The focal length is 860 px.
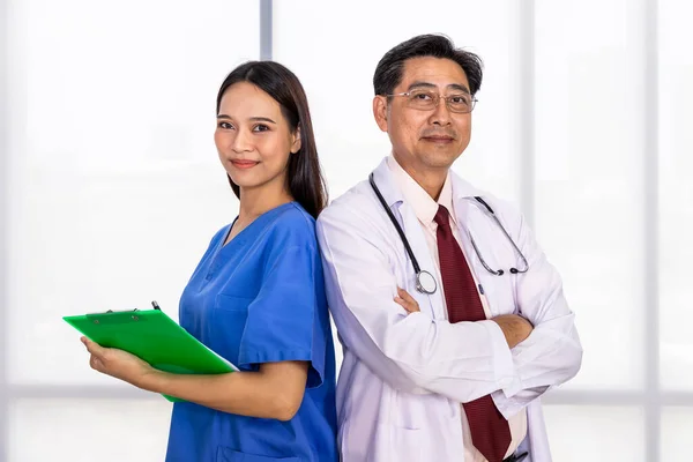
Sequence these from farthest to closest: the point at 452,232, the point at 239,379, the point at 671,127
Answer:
the point at 671,127
the point at 452,232
the point at 239,379

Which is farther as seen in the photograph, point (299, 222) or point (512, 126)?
point (512, 126)

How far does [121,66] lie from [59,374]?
139cm

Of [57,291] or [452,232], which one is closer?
[452,232]

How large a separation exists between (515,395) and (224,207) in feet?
7.33

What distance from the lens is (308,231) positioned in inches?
68.1

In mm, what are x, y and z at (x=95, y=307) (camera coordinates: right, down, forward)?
(-1107, 338, 3781)

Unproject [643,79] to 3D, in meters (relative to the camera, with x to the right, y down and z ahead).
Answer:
(1.25, -0.64, 3.61)

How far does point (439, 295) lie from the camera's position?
1.79m

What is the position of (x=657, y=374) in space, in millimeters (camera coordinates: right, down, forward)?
(1315, 608, 3625)

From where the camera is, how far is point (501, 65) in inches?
143

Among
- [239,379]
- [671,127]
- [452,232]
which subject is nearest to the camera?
[239,379]

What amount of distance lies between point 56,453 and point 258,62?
108 inches

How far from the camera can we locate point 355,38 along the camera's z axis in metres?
3.67

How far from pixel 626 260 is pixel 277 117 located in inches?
90.6

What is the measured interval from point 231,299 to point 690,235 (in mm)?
2586

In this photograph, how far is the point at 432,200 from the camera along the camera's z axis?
75.5 inches

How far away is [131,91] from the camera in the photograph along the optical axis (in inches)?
147

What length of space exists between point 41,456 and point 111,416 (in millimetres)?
429

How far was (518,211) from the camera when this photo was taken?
2.06m

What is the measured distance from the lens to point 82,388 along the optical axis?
379 cm

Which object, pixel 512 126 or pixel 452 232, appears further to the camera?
pixel 512 126

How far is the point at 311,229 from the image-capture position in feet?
5.74
